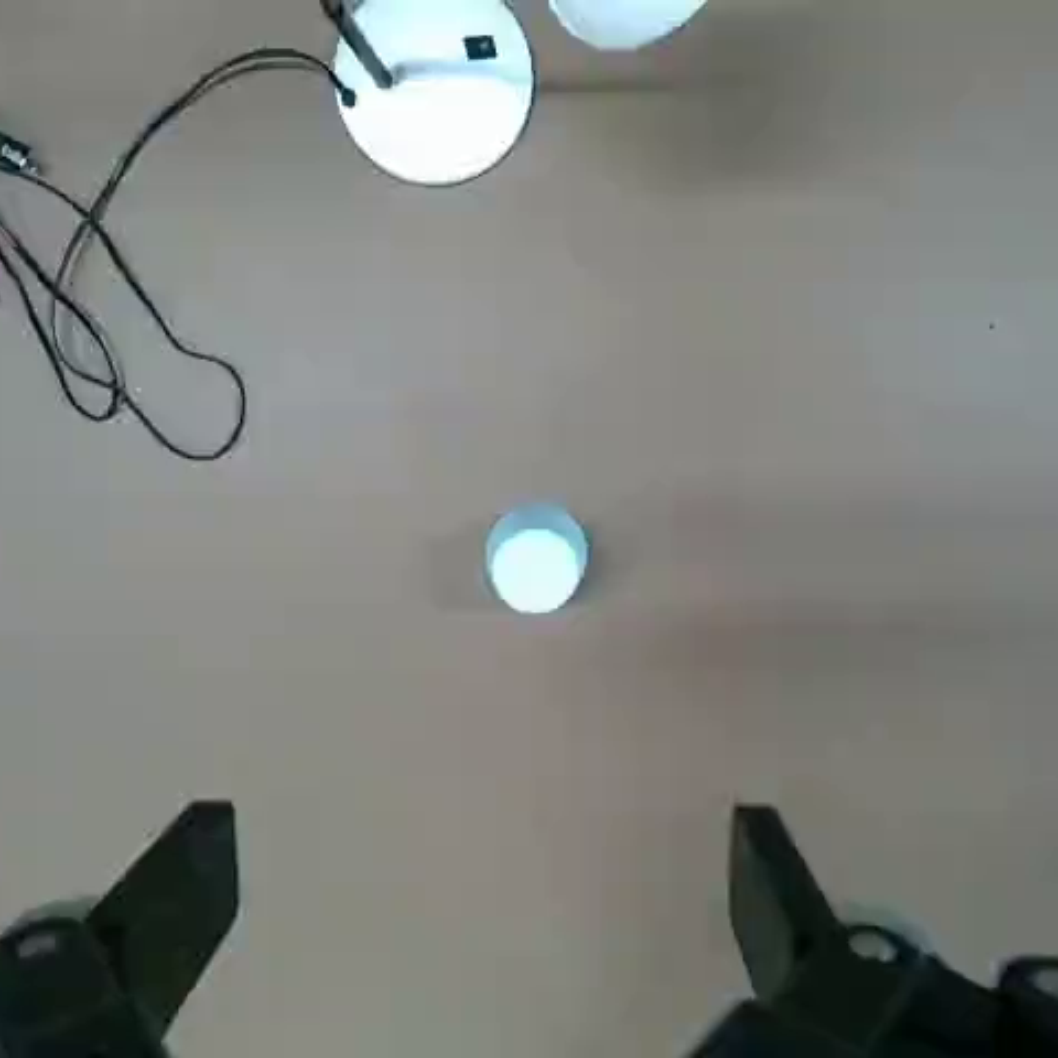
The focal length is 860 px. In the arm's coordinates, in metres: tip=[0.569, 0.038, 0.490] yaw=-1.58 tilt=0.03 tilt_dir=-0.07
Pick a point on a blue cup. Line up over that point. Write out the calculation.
Blue cup: pixel (534, 558)
Where the gripper would land: (531, 558)
Offset right in the image ~ 0.001 m
Offset up in the image ~ 0.000 m
Image right, in the arm's axes = (cos(yaw), sin(yaw)) = (cos(-1.58), sin(-1.58)) = (-0.009, -1.000)
Image up, in the arm's axes = (-sin(yaw), cos(yaw)) = (1.000, -0.009)
Move = offset right * image right + offset up * image up = 0.001 * (-0.009, -1.000) + 0.000 * (1.000, -0.009) = (0.000, -0.001) m
Target = tip + move = (0.569, 0.038) + (0.000, -0.001) = (0.569, 0.037) m
Length of the move = sqrt(0.000**2 + (-0.001)**2) = 0.001 m
Already lined up (within 0.02 m)? 0.001 < 0.02, so yes
